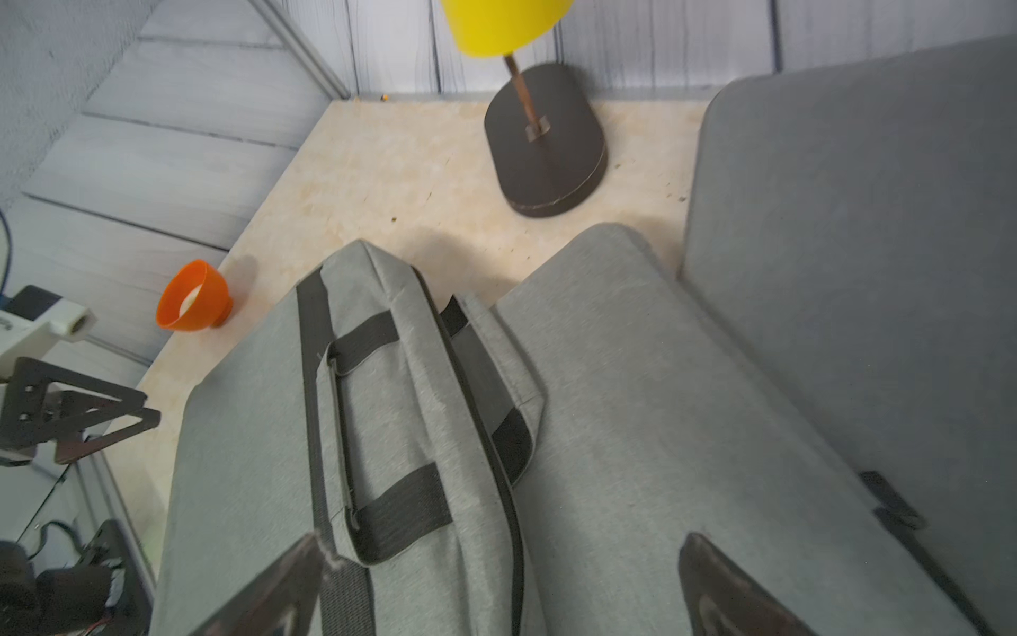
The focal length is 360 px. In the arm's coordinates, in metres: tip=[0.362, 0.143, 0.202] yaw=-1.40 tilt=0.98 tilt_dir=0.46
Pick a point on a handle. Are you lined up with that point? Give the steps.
Handle: pixel (380, 441)
Where the gripper would land, going straight down: (591, 528)
Gap right in the picture ≈ -0.133 m
Gap up in the picture ≈ 0.047 m
Picture right, in the arm's axes = (cos(yaw), sin(yaw)) = (cos(-1.40), sin(-1.40)) = (0.170, -0.985)
Picture up, in the arm's axes = (-sin(yaw), cos(yaw)) = (0.985, 0.170)
Move = gap right × picture right + gap up × picture up = -0.133 × (0.170, -0.985) + 0.047 × (0.985, 0.170) = (0.024, 0.139) m
New position = tip + move = (0.362, 0.143) + (0.024, 0.139) = (0.386, 0.282) m
Length of the move = √(0.024² + 0.139²) = 0.141 m
Lined up (within 0.02 m)? 0.141 ≥ 0.02, so no
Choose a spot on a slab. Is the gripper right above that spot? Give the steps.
Slab: pixel (854, 247)
Where the gripper would land, going straight down: (591, 528)
Gap right in the picture ≈ 0.169 m
Gap up in the picture ≈ 0.143 m
Picture right, in the arm's axes = (cos(yaw), sin(yaw)) = (cos(-1.40), sin(-1.40)) = (0.170, -0.985)
Picture up, in the arm's axes = (-sin(yaw), cos(yaw)) = (0.985, 0.170)
Move = gap right × picture right + gap up × picture up = 0.169 × (0.170, -0.985) + 0.143 × (0.985, 0.170) = (0.170, -0.142) m
New position = tip + move = (0.362, 0.143) + (0.170, -0.142) = (0.532, 0.001) m
Length of the move = √(0.170² + (-0.142)²) = 0.222 m
Lined up (within 0.02 m)? 0.222 ≥ 0.02, so no
